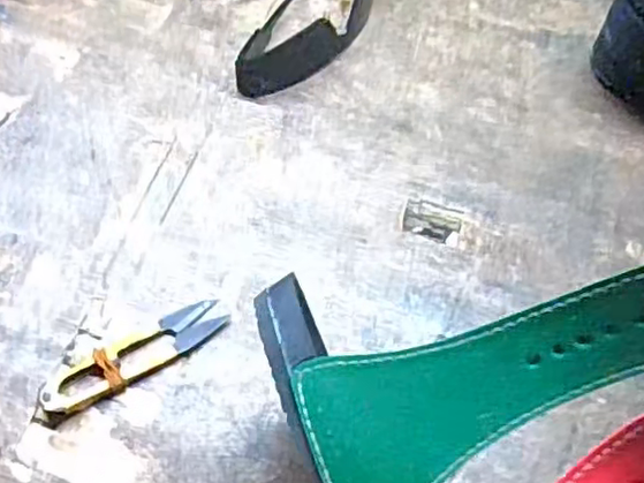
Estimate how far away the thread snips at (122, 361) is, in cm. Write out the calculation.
Edges: (38, 408), (228, 313)
Real span: about 10.8 cm
Apparent span = sqrt((228 - 38)^2 + (408 - 313)^2) = 212 px
Focal length: about 730 px
Depth = focal length * real span / apparent span = 730 * 10.8 / 212 = 37.2 cm
